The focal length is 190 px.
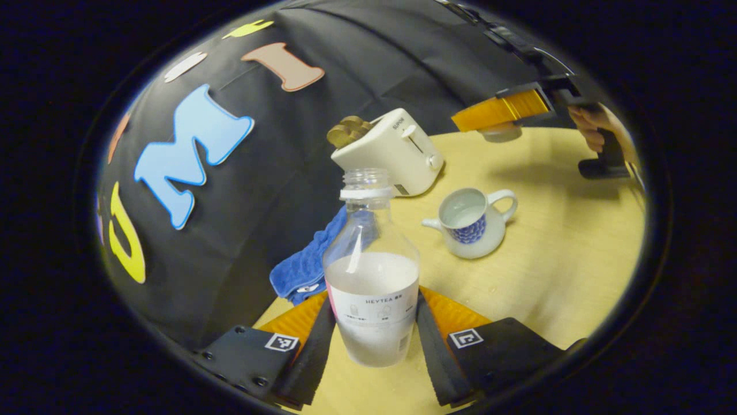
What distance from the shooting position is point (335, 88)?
357 mm

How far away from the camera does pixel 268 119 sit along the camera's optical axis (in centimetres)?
33.8

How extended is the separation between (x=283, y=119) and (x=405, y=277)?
459mm

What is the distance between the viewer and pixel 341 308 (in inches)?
3.67

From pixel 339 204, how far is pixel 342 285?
15.01 inches

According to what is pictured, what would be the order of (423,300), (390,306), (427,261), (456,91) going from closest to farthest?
(390,306) < (423,300) < (427,261) < (456,91)

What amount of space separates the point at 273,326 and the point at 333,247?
0.217ft

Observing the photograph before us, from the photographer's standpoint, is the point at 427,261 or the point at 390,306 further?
the point at 427,261

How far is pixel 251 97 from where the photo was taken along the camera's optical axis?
0.30 metres

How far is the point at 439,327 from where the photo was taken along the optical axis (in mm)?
74

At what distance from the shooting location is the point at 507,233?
15.3cm

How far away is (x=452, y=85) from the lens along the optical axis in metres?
0.35

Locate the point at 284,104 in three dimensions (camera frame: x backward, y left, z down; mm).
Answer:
(-350, 212, -307)

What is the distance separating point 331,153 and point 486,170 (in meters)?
0.35

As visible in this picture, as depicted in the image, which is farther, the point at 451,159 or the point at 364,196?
the point at 451,159

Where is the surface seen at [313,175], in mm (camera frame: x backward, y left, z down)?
(-416, 133, -100)

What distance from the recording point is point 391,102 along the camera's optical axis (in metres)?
0.39

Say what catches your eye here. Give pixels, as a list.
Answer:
- open teapot (469, 222)
- lid (500, 132)
- upright water bottle (371, 271)
